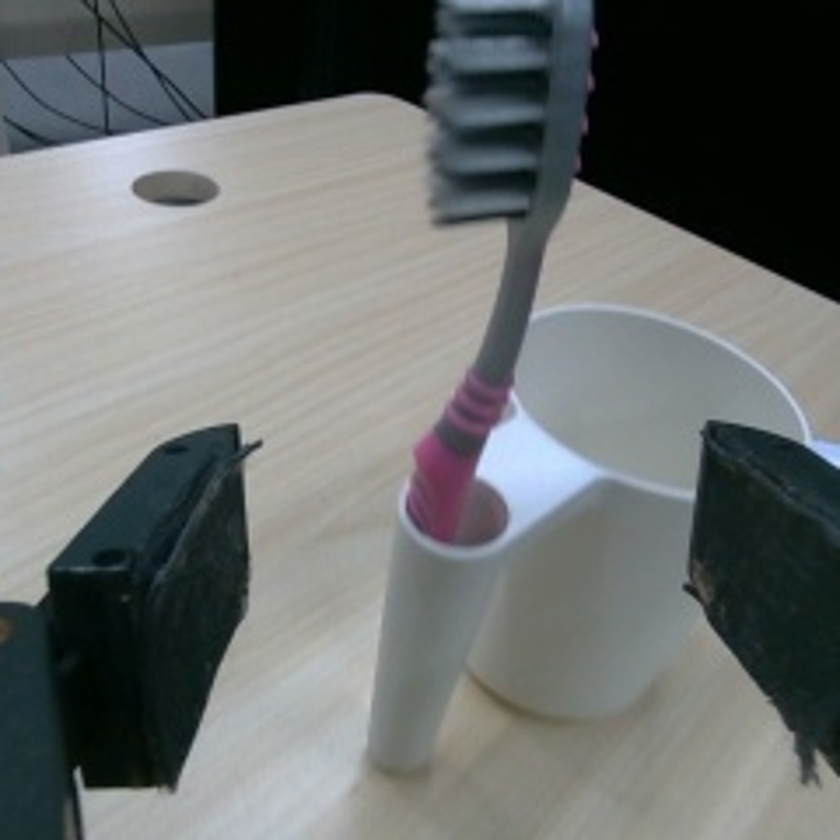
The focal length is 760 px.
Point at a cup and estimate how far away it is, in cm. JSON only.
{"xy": [551, 603], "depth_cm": 18.8}
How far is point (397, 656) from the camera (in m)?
0.17
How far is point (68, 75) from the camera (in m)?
2.01
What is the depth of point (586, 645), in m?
0.20
